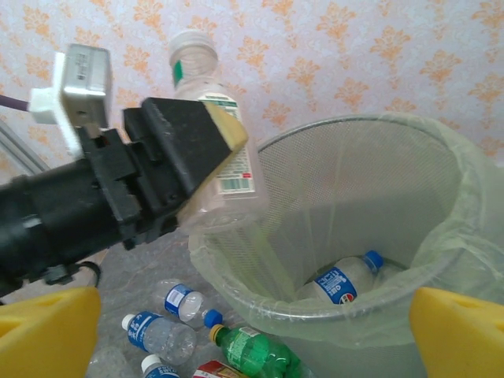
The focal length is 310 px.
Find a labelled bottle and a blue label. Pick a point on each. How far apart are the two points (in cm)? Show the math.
Labelled bottle: pixel (163, 338), depth ≈ 51.5 cm
Blue label: pixel (333, 283), depth ≈ 47.0 cm
Offset across the image ≈ 29.5 cm
Depth offset = 51.5 - 47.0 = 4.5 cm
Total distance = √(offset across the image² + depth offset²) = √(29.5² + 4.5²) = 29.8 cm
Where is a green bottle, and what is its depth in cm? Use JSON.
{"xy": [261, 357], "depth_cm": 43.0}
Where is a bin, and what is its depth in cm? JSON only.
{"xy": [392, 184], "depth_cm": 39.1}
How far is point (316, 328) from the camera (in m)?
0.219
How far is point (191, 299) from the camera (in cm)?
56.4
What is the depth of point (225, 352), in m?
0.467
